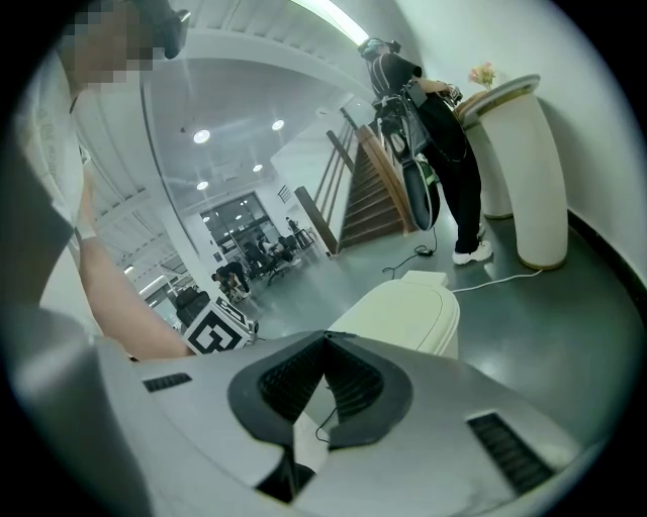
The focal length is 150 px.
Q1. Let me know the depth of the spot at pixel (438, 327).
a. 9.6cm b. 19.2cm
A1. b.

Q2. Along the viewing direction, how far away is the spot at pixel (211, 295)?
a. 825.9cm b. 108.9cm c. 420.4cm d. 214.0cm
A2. d.

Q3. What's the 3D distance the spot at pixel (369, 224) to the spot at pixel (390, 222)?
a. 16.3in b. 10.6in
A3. a.

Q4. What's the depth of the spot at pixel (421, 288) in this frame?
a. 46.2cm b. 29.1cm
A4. b.

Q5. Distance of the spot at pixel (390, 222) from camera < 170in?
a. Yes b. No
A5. a.

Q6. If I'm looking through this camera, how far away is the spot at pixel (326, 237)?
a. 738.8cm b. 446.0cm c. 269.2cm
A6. c.

